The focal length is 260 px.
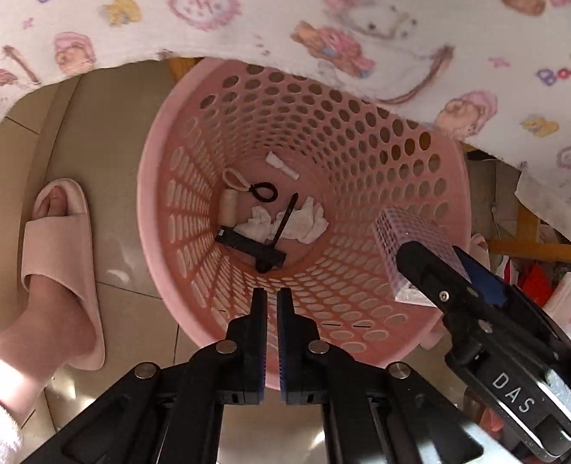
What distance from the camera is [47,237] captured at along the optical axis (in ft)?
0.700

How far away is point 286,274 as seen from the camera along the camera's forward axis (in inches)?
13.62

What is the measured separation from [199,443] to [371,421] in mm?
40

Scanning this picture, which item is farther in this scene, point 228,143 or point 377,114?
point 228,143

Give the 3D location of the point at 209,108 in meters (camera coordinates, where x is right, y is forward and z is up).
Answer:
(-0.051, 0.158, 0.083)

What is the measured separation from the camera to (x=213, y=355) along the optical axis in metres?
0.074

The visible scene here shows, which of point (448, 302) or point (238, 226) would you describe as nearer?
point (448, 302)

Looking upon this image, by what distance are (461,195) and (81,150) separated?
445 millimetres

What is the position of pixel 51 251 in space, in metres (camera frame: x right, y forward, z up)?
(-0.270, 0.213, -0.025)

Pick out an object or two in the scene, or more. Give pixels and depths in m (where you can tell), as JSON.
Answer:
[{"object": "pink perforated basket", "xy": [169, 207], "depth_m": 0.141}, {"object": "plaid tissue pack", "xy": [409, 232]}, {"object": "white plug", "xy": [280, 164], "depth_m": 0.343}, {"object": "pink slipper", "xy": [59, 267], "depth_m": 0.217}, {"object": "small spool", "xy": [229, 208], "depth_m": 0.325}, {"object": "black bar", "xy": [251, 247], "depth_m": 0.340}]

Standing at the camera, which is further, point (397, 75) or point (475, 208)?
point (475, 208)

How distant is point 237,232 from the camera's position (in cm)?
33.4

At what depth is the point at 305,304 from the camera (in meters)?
0.262

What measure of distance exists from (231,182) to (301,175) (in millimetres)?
96

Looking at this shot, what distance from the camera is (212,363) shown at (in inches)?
2.77

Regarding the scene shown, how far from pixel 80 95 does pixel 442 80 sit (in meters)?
0.429

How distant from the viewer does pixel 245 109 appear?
0.207 metres

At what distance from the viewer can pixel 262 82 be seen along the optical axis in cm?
17.8
